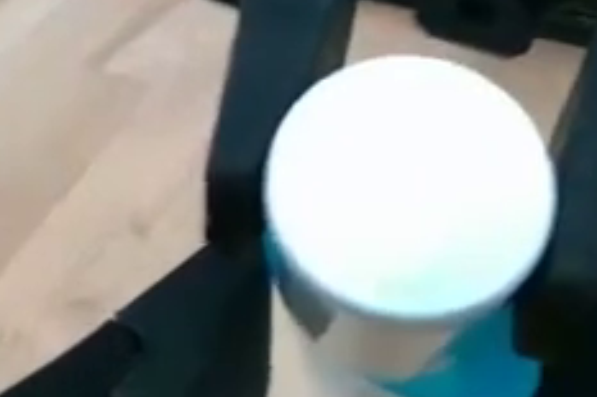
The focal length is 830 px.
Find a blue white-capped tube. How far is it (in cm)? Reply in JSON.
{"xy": [408, 178], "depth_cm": 6.9}
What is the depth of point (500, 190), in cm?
6.9
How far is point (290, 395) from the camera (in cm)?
31.1
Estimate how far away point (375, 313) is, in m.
0.064
